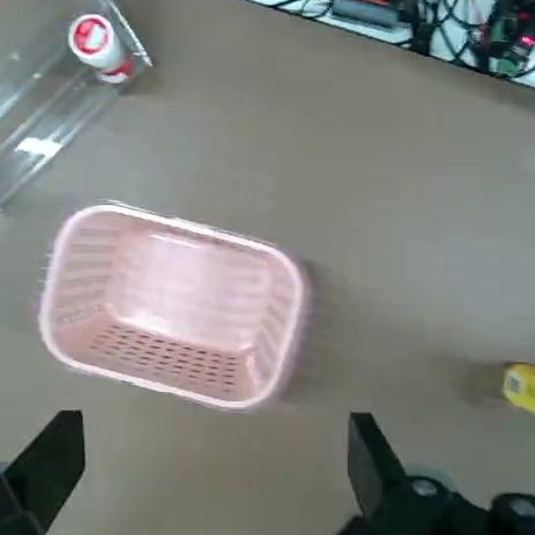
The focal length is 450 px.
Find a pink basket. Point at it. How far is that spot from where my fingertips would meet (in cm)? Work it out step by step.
Where the fingertips would meet: pixel (218, 419), depth: about 15.6 cm
Pink basket: pixel (183, 307), depth: about 68.0 cm
Ahead = object depth - fingertip depth = 68.0 - 15.6 = 52.4 cm
Right of the fingertips: about -8.1 cm
Down from the fingertips: about 0.2 cm
Total distance = sqrt(ahead^2 + right^2 + down^2) = sqrt(52.4^2 + (-8.1)^2 + 0.2^2) = 53.0 cm
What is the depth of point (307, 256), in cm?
67.8
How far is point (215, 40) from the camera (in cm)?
65.5
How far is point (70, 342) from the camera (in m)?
0.545
